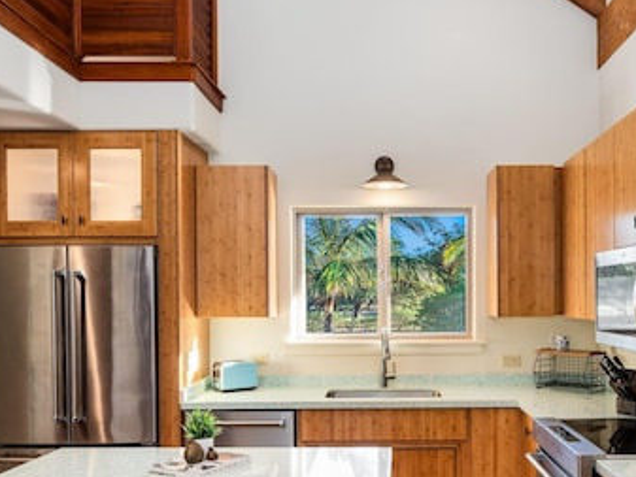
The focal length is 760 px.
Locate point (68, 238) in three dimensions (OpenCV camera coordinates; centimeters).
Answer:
(-132, 1, 418)

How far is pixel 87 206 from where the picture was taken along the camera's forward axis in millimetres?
4170

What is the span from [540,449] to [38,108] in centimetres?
280

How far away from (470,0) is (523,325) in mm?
2036

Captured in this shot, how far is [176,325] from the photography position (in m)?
4.08

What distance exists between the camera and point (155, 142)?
4.17 meters

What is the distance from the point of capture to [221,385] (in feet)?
14.3

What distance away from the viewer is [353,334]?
4757 mm

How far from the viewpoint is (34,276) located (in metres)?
4.14

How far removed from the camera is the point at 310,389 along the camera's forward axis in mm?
4559

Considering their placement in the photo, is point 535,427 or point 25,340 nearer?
point 535,427

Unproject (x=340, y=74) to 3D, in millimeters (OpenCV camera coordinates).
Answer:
(148, -1013, 4788)

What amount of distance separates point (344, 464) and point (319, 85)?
113 inches

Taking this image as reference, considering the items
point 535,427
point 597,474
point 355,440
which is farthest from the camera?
point 355,440

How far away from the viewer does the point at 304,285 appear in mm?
4806

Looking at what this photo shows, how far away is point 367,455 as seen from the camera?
263cm

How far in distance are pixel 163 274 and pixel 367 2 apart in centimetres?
211

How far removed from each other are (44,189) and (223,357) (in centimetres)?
142

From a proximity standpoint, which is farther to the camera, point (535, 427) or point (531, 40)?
point (531, 40)

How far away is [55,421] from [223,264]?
121 cm

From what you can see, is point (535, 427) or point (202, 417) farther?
point (535, 427)

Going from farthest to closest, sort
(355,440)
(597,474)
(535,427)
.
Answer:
1. (355,440)
2. (535,427)
3. (597,474)

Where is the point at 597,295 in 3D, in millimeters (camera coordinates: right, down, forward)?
(1219, 246, 3205)
